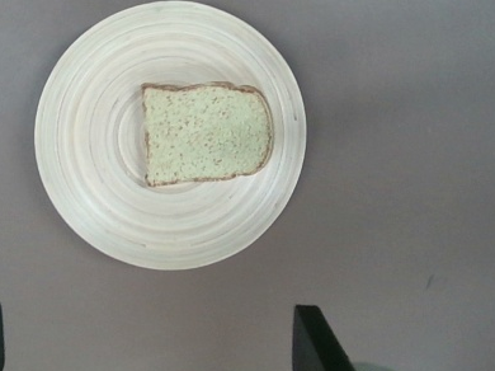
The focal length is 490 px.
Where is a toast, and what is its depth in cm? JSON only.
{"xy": [204, 132], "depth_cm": 56.2}
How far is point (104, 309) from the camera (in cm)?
62.4
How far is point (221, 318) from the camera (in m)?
0.638
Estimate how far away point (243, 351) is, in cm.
64.7
